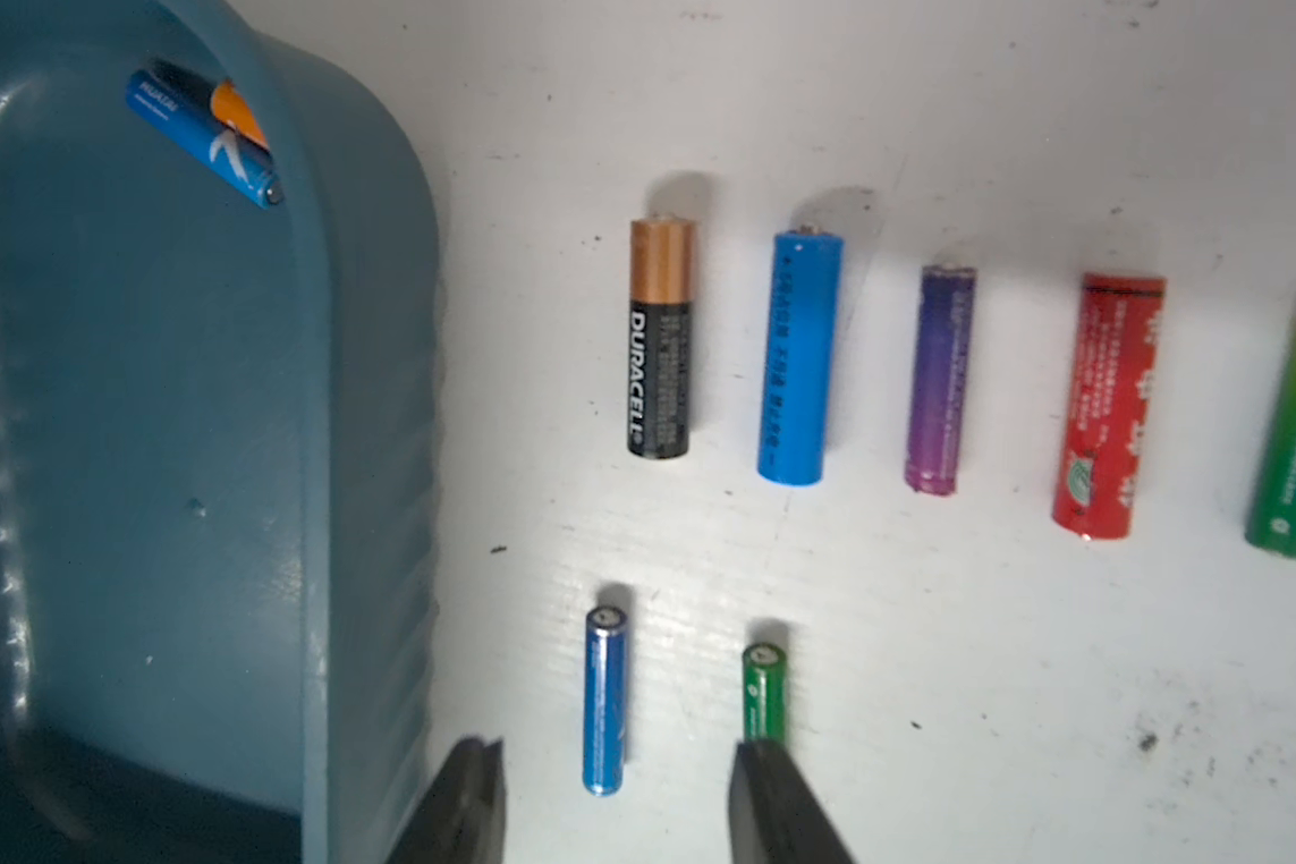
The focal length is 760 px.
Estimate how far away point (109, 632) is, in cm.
22.3
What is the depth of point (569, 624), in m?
0.19
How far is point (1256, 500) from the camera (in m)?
0.15
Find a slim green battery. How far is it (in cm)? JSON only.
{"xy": [763, 689], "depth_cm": 17.4}
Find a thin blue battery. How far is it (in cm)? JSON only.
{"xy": [203, 136], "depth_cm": 17.6}
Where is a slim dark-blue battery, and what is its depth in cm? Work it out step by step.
Position in the image: (602, 699)
Edge pixels: (604, 795), (606, 605)
Apparent size = sqrt((606 - 604)^2 + (795 - 605)^2) = 190 px
True size ≈ 4.5 cm
Distance from the camera = focal length * true size / apparent size = 760 * 4.5 / 190 = 18.0 cm
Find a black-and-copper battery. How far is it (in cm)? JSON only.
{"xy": [661, 336], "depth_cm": 16.0}
